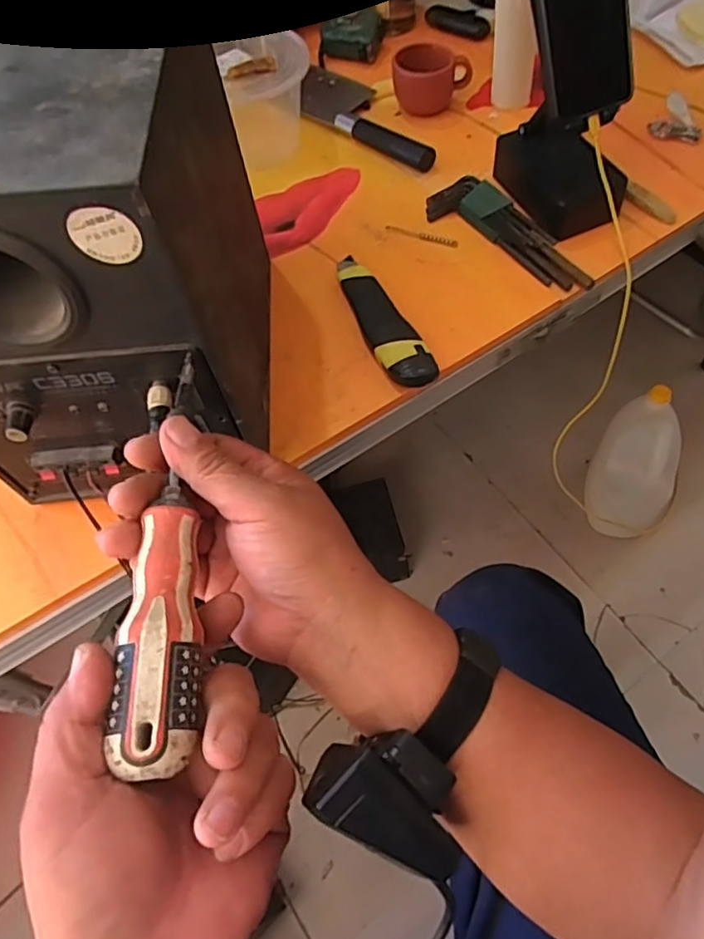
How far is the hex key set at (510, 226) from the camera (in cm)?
53.3
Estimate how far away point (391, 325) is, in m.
0.478
